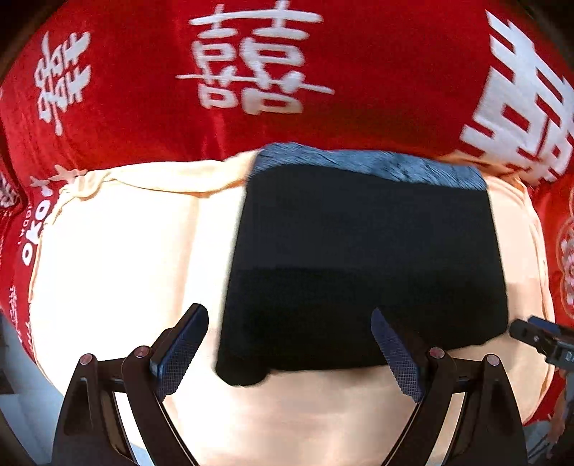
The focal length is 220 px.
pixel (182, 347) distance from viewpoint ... 0.08 m
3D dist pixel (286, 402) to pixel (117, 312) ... 0.25 m
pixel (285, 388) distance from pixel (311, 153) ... 0.24 m
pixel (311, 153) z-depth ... 0.19 m
